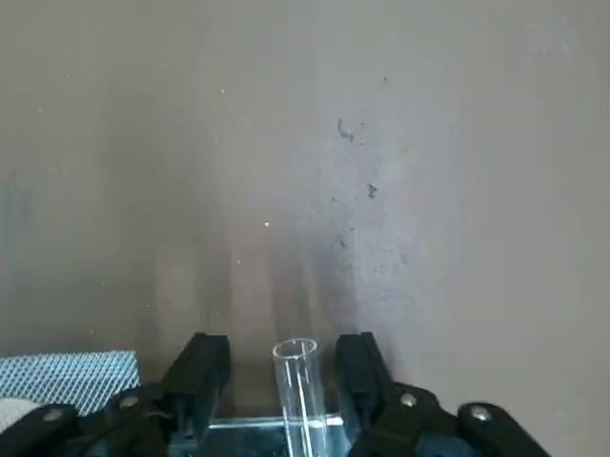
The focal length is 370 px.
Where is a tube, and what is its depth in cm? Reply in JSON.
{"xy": [295, 356], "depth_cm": 18.5}
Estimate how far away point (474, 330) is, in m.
0.19
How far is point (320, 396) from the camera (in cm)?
18.2
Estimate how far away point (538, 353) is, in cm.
18.5
